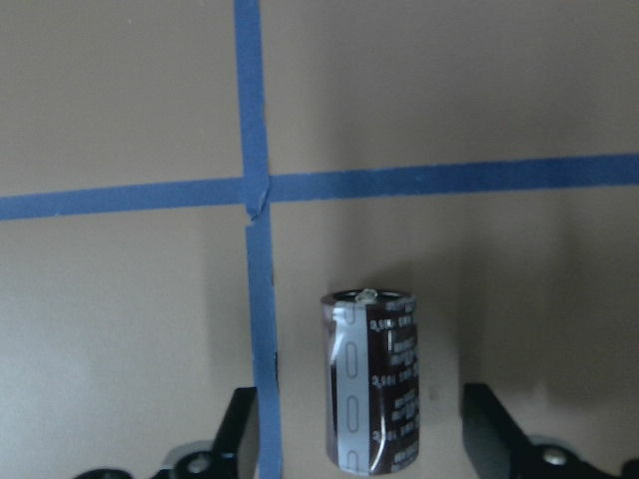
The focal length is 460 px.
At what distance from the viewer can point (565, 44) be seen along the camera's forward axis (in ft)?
0.475

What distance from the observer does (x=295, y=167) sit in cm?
16.6

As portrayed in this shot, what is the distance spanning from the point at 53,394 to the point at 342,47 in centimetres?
18.2

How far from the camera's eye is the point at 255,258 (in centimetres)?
17.1

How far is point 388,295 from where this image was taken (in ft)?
0.497

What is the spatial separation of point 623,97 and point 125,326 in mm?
194

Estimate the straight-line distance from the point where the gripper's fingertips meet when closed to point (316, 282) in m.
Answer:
0.045

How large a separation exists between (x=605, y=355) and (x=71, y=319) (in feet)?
0.651

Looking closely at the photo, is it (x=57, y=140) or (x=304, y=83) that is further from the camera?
(x=57, y=140)

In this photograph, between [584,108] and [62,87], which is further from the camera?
[62,87]

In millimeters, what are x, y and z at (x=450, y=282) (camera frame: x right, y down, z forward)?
(43, 15, 156)

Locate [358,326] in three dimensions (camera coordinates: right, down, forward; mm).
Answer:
(10, 25, 133)

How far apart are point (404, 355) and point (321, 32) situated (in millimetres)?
112

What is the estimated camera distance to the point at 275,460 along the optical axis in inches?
6.83

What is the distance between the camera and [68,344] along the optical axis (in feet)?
0.625

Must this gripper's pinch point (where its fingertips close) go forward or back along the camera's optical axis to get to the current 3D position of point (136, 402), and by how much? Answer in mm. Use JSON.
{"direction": "forward", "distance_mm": 25}

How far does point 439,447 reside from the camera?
16.0cm

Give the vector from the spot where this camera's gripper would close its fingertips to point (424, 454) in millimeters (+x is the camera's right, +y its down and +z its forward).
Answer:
(23, 17, 1)

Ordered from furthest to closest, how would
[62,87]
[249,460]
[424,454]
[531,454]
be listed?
[62,87]
[424,454]
[249,460]
[531,454]

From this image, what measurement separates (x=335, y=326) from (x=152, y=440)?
0.103 meters

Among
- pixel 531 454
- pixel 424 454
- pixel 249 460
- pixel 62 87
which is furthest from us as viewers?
pixel 62 87

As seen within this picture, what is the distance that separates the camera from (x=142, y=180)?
0.588 ft

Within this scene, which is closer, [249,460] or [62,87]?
[249,460]

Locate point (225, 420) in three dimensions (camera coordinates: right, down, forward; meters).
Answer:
(-0.028, 0.051, 0.129)

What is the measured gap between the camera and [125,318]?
0.184 metres

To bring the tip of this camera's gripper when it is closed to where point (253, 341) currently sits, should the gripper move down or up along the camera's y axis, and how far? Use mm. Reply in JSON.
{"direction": "up", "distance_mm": 20}

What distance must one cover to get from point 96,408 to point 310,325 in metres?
0.099
